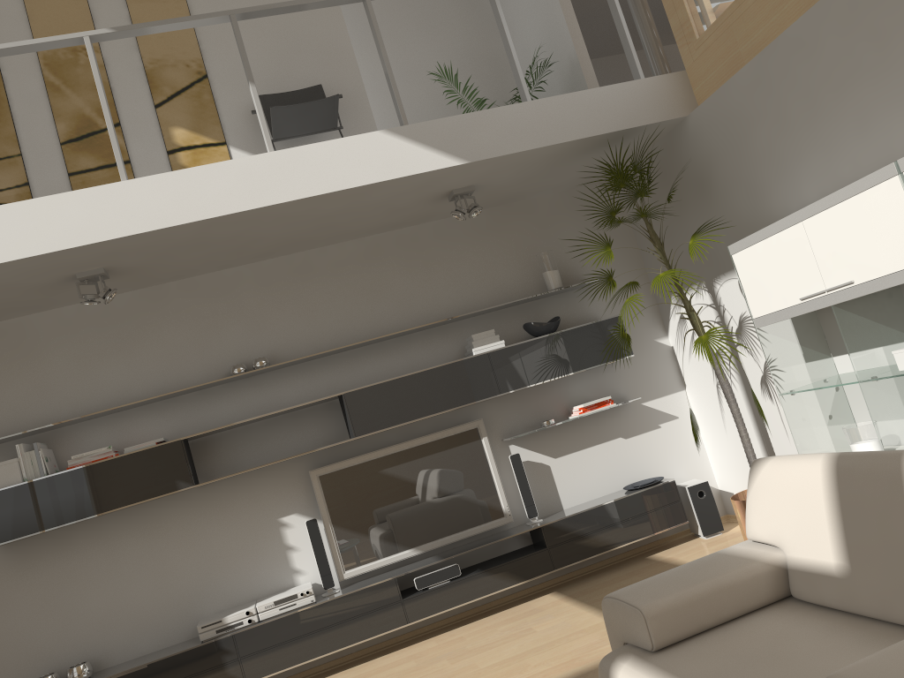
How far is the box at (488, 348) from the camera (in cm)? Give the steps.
Opposite edges: (471, 352), (505, 343)
Real span ≈ 24.3 cm
Span in pixels = √((505 - 471)² + (352 - 343)²) = 35 px
Focal length ≈ 780 px
Distance = focal length · real span / span in pixels = 780 · 24.3 / 35 = 541.5 cm
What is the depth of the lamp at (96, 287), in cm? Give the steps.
Opposite edges: (77, 289), (116, 289)
Real span ≈ 22.7 cm
Span in pixels = 116 - 77 = 39 px
Distance = focal length · real span / span in pixels = 780 · 22.7 / 39 = 454.0 cm
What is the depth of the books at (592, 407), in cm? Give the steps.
Opposite edges: (571, 414), (613, 400)
Real span ≈ 31.2 cm
Span in pixels = √((613 - 571)² + (414 - 400)²) = 44 px
Distance = focal length · real span / span in pixels = 780 · 31.2 / 44 = 553.1 cm
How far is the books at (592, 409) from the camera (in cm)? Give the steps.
Opposite edges: (570, 415), (615, 403)
Real span ≈ 33.1 cm
Span in pixels = √((615 - 570)² + (415 - 403)²) = 47 px
Distance = focal length · real span / span in pixels = 780 · 33.1 / 47 = 549.3 cm
